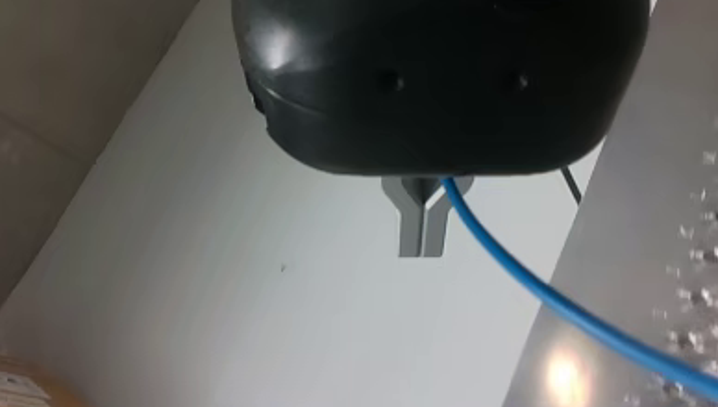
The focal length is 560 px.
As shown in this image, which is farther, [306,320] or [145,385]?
[145,385]

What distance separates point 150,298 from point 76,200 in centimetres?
72.6

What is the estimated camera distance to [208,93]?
1973 mm

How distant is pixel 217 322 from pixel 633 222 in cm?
125.1

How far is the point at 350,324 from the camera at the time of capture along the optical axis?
1161 mm

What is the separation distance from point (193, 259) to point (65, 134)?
85.3cm

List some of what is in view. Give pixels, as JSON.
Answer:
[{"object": "cable", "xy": [550, 300]}]

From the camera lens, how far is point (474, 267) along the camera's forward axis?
1066 millimetres

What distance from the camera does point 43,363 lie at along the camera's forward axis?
1672mm

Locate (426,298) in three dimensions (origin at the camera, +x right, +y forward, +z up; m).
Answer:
(0.132, 1.091, -0.187)

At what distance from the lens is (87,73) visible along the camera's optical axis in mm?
2072

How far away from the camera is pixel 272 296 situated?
4.344ft

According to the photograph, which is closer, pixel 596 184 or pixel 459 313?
pixel 596 184

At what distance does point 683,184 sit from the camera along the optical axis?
256 millimetres

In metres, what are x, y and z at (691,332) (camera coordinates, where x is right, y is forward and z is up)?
(0.135, 0.223, -0.052)

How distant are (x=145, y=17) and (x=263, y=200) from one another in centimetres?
113.2

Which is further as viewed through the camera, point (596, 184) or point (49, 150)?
point (49, 150)

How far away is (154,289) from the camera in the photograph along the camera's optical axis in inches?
62.19
